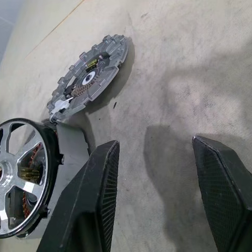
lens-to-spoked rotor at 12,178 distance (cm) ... 14.5
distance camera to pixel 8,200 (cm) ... 14.4
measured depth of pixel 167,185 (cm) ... 10.6
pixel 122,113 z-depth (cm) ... 15.1
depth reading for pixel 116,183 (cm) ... 9.3
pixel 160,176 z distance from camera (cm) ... 11.0
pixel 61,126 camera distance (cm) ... 16.5
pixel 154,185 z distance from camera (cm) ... 11.1
